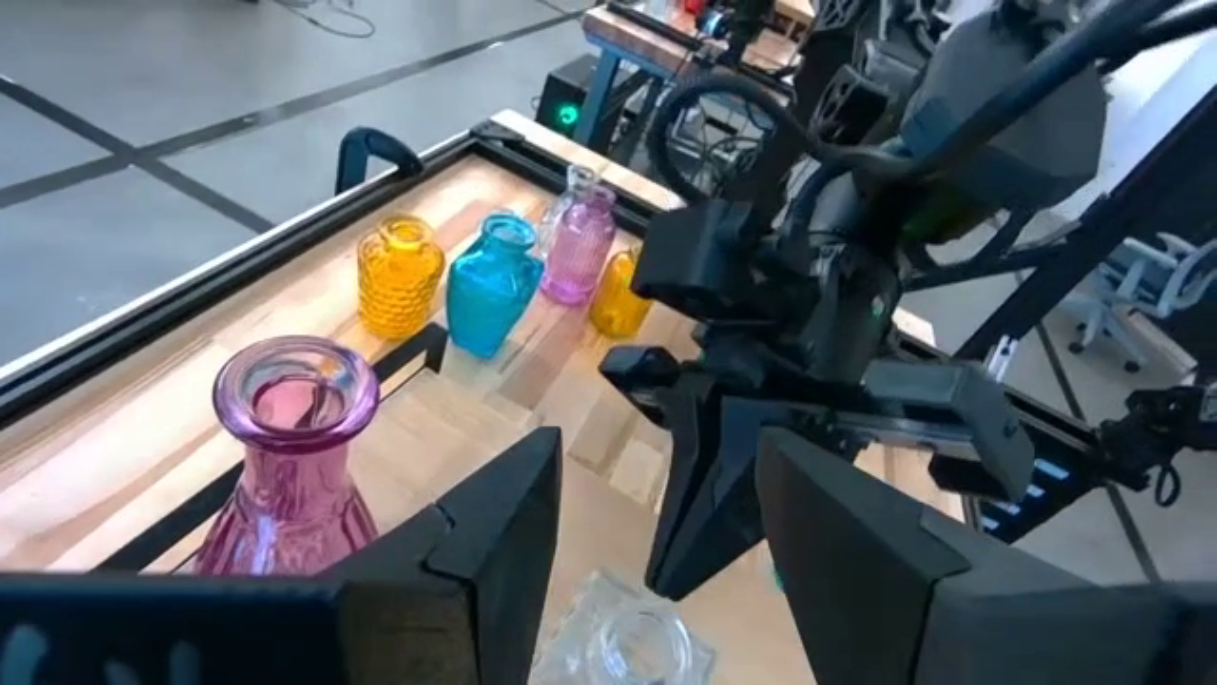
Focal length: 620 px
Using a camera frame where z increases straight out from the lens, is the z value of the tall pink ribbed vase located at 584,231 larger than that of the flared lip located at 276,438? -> yes
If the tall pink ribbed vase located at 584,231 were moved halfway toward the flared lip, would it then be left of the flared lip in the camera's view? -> no
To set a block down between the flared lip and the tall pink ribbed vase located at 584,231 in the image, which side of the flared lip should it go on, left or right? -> right
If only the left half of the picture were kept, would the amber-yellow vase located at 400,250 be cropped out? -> no
